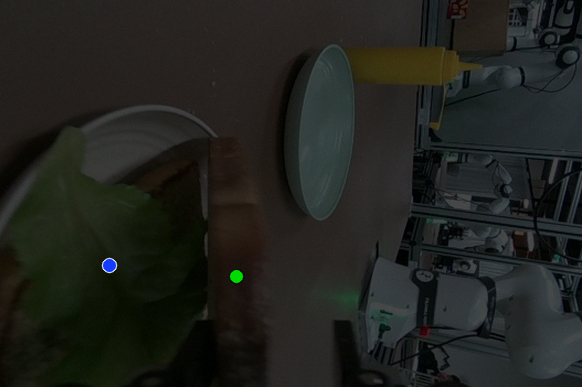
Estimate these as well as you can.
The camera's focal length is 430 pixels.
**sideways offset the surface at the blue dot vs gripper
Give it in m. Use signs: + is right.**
-0.073

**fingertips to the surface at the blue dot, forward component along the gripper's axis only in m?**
0.023

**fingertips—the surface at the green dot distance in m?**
0.038

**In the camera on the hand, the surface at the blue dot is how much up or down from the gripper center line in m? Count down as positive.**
-0.024

